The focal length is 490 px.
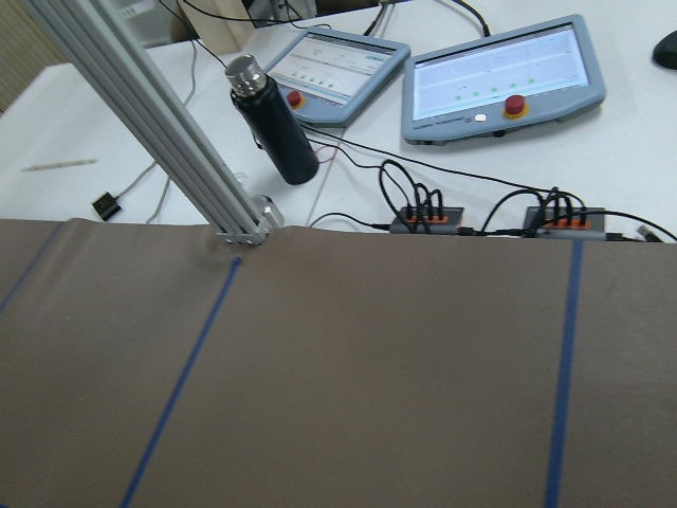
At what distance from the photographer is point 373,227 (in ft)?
2.073

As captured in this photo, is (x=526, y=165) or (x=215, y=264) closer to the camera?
(x=215, y=264)

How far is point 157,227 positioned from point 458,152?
414 millimetres

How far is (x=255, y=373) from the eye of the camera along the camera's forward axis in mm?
484

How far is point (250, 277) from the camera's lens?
54.5 cm

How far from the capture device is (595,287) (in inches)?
18.12

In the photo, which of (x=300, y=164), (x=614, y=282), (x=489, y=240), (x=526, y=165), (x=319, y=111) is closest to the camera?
(x=614, y=282)

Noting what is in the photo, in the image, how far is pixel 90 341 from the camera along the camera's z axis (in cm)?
54.4

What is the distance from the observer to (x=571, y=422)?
1.326 ft

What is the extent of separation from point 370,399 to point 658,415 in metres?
0.236

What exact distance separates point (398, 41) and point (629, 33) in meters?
0.361

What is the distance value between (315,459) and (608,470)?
237 mm

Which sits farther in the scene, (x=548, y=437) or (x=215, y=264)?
(x=215, y=264)

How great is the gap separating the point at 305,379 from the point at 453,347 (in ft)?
0.473

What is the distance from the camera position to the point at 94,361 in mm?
529

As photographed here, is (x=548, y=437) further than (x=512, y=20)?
No

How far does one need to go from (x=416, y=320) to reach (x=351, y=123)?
0.411 meters

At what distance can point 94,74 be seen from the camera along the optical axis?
0.406m

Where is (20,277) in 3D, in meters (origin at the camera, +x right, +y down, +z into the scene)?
(-0.402, 0.032, 0.615)

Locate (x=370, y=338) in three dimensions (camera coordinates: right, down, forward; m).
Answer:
(0.031, 0.084, 0.479)

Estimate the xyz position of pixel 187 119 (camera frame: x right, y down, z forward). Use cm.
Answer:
(-14.0, -12.4, 45.3)

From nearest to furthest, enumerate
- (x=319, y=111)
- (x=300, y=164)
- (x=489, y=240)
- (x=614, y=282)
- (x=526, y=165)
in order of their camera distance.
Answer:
(x=614, y=282), (x=489, y=240), (x=526, y=165), (x=300, y=164), (x=319, y=111)

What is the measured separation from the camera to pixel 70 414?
50.1cm
